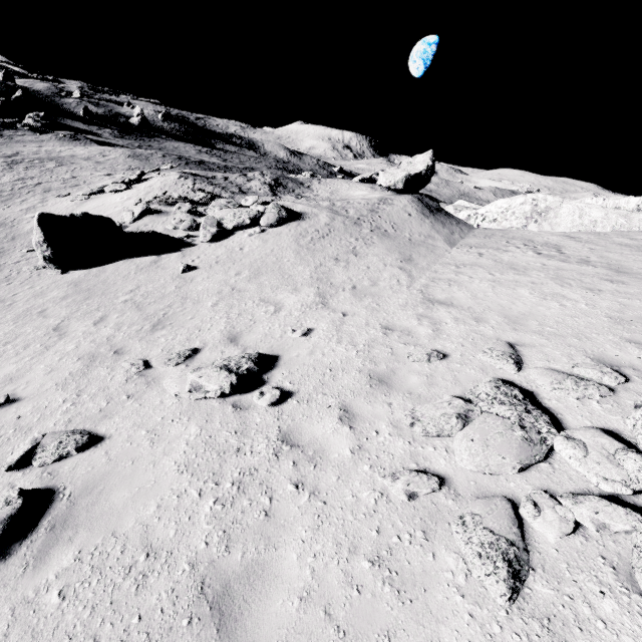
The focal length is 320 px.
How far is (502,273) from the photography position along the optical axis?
11.1 metres

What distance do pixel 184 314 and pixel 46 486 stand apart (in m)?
5.73

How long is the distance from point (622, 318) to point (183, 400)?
32.3 feet

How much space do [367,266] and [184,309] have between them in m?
6.73

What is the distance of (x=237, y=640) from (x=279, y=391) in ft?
11.5

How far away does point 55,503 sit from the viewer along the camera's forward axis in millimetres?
4570

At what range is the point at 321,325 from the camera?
337 inches

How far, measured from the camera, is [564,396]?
5328 millimetres

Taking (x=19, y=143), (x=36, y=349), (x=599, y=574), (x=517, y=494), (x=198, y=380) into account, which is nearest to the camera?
(x=599, y=574)

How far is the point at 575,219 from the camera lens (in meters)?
16.7

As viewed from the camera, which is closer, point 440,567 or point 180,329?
point 440,567

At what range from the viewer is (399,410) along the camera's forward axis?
553 centimetres

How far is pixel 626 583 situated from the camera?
3.10m

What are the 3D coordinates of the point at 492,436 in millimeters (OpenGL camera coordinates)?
(2425, -1643, -4551)

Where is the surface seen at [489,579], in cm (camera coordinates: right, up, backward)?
(167, -257, -320)

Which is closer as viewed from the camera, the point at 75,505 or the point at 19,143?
the point at 75,505

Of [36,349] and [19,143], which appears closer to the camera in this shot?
[36,349]

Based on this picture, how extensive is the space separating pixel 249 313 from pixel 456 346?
5805 mm

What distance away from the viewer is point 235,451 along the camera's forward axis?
5.09m

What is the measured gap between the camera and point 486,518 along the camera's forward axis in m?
3.70

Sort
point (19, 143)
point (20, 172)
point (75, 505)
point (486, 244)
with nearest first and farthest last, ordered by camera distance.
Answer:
point (75, 505)
point (486, 244)
point (20, 172)
point (19, 143)

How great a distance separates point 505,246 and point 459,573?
47.4 ft

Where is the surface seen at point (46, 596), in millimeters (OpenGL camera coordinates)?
(-3046, -3058, -3564)
